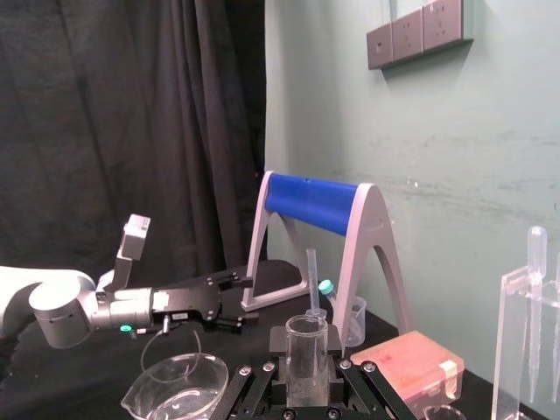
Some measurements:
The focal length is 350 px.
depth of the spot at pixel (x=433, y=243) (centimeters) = 82.9
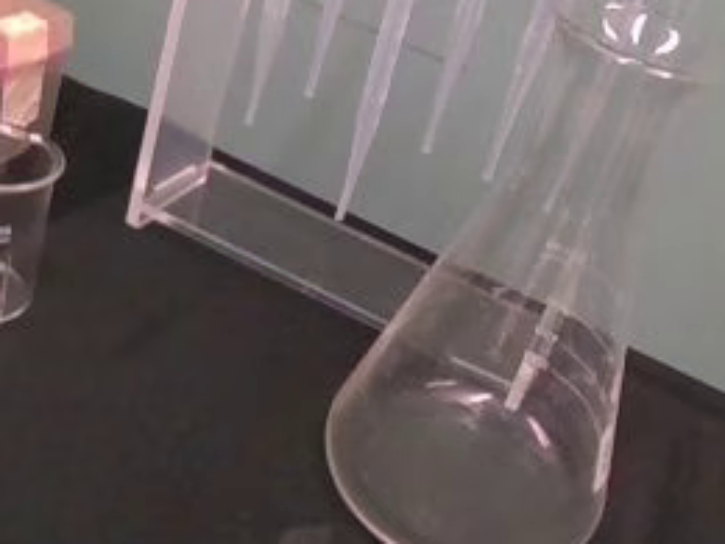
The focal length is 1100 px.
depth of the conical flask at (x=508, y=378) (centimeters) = 30.0
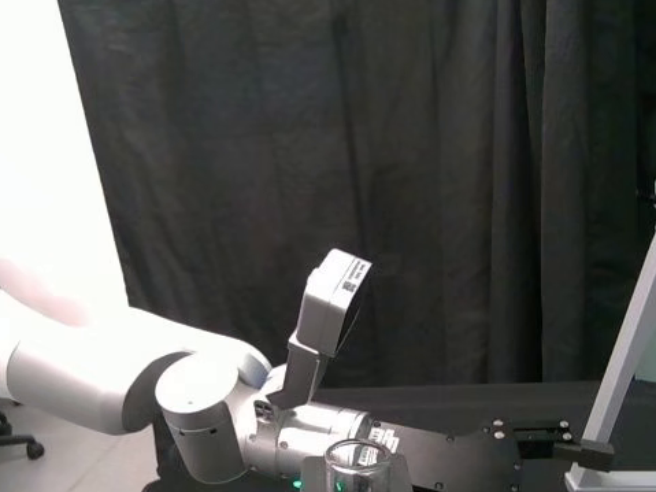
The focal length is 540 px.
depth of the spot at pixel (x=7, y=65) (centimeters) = 225.5
